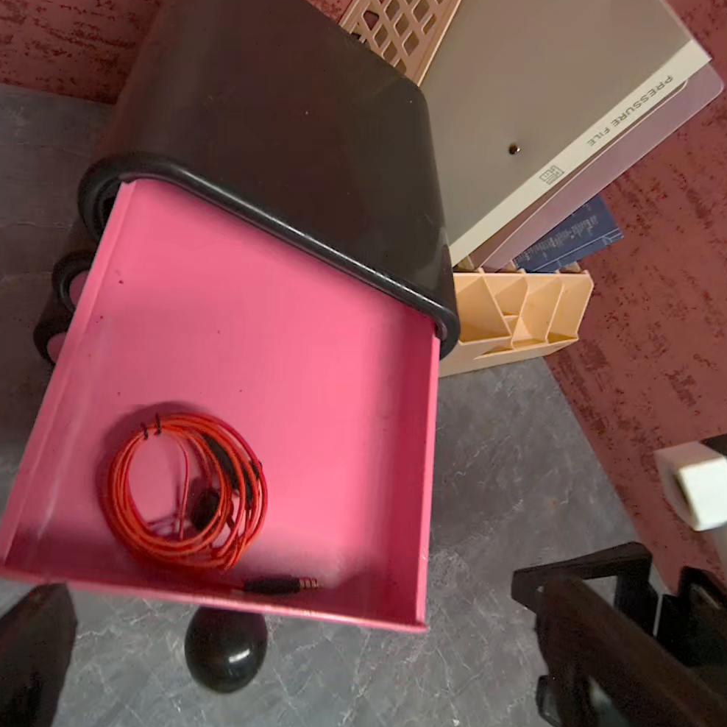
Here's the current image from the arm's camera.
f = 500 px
(1) In the frame, which way do you look from the open pink plastic drawer at pixel 277,315 to find the round black knob: down or up?
(a) down
(b) up
Solution: (a)
(2) Toward the round black knob: does the open pink plastic drawer at pixel 277,315 go closer to the camera or farther from the camera?
(a) closer
(b) farther
Solution: (a)
(3) To get to the black plastic drawer cabinet at pixel 277,101, does the open pink plastic drawer at pixel 277,315 need to travel up or down in the frame?
(a) up
(b) down
Solution: (a)
(4) Is the measured width of the round black knob below 0.01 m?
(a) No
(b) Yes
Solution: (a)
